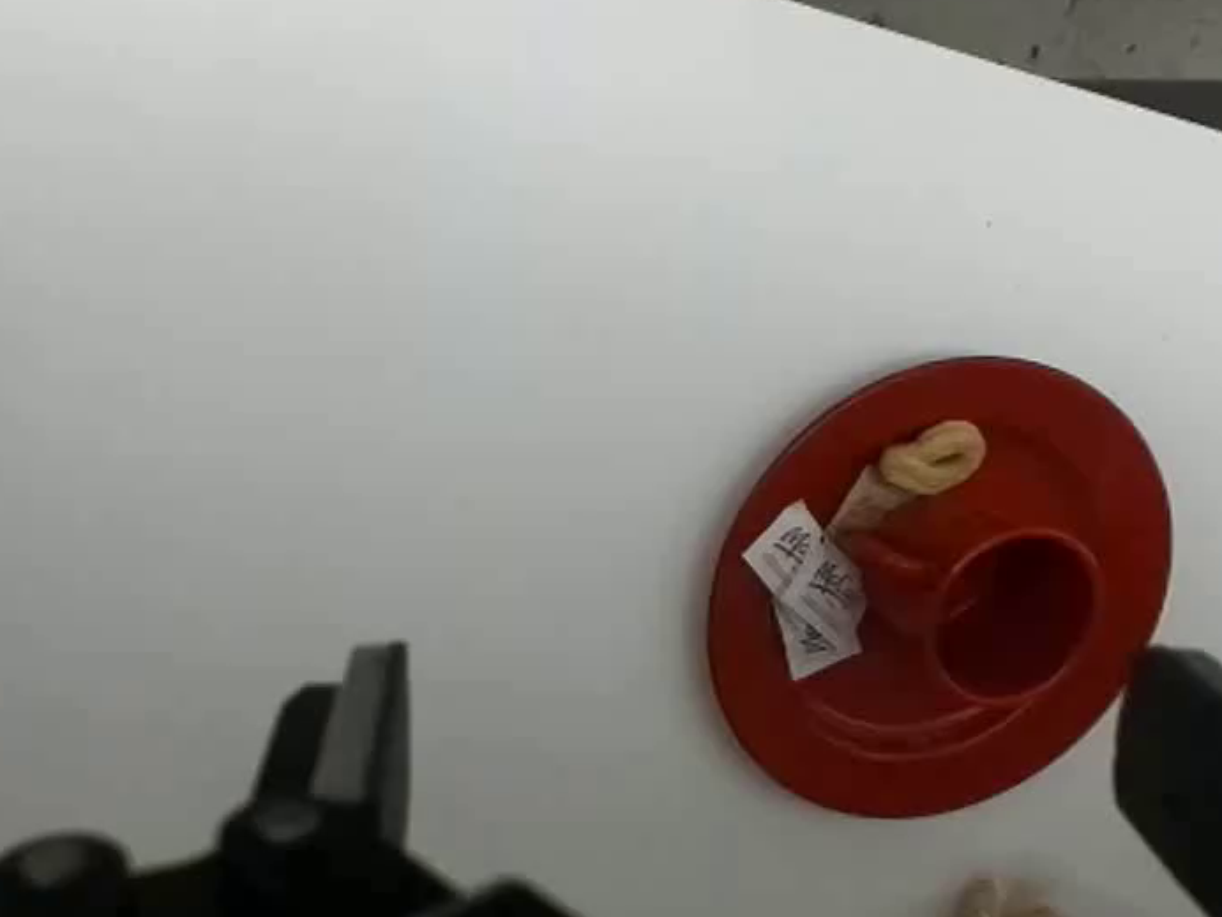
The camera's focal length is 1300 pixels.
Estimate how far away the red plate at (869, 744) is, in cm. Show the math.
Physical size ≈ 25.9 cm
Edge pixels: (761, 765), (1116, 408)
Apparent size = √((1116 − 761)² + (765 − 408)²) = 503 px
Distance from the camera = focal length × physical size / apparent size = 1300 × 25.9 / 503 = 66.9 cm
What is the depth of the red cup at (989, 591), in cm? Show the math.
Physical size ≈ 12.3 cm
Edge pixels: (907, 504), (1064, 670)
Apparent size = √((1064 − 907)² + (670 − 504)²) = 228 px
Distance from the camera = focal length × physical size / apparent size = 1300 × 12.3 / 228 = 70.1 cm
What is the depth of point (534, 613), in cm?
64.9
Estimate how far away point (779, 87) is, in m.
0.585
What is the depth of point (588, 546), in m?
0.642
